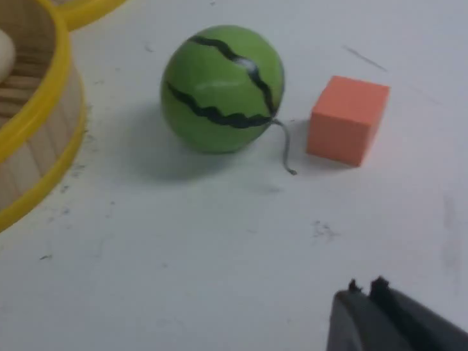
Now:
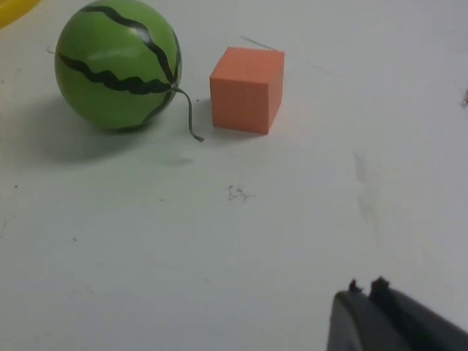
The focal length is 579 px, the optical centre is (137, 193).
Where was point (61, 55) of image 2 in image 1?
[169, 84]
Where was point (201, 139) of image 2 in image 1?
[294, 173]
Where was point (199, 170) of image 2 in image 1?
[292, 203]
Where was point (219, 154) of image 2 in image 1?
[313, 187]
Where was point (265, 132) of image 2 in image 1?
[357, 164]
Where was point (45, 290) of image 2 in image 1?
[142, 316]
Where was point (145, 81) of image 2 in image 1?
[247, 116]
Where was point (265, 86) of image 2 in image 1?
[365, 126]
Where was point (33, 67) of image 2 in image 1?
[132, 67]
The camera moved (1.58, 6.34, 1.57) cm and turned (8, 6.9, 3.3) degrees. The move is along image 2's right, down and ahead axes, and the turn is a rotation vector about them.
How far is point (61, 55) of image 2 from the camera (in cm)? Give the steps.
In image 1: (169, 84)
Lens distortion: small
Without the rotation = (169, 84) rotated by (-8, -6.9, -3.3) degrees = (95, 166)
Shift in y = 166 − 55 = 111 px
Pixels from centre = 166 − 193 = -27 px
Depth = (focal length × move down − pixels from centre × move ahead) / shift = (579 × 6.34 − (-27) × 1.57) / 111 = (3670.86 − (-42.39)) / 111 = 3713.25 / 111 = 33.5 cm
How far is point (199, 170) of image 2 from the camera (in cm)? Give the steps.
In image 1: (292, 203)
Lens distortion: small
Without the rotation = (292, 203) rotated by (-8, -6.9, -3.3) degrees = (223, 277)
Shift in y = 277 − 170 = 107 px
Pixels from centre = 277 − 193 = 84 px
Depth = (focal length × move down − pixels from centre × move ahead) / shift = (579 × 6.34 − 84 × 1.57) / 107 = (3670.86 − 131.88) / 107 = 3538.98 / 107 = 33.1 cm
